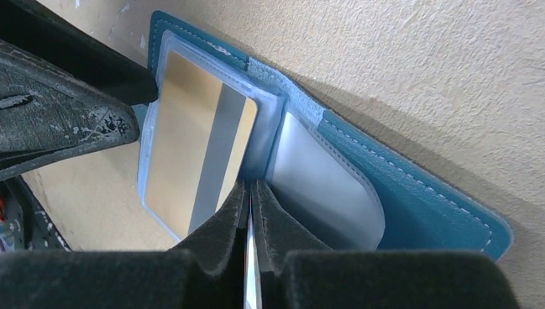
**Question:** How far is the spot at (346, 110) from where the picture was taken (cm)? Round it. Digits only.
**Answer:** 12

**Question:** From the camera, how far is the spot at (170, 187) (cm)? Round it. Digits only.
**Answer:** 17

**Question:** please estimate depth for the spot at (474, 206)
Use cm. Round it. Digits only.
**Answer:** 10

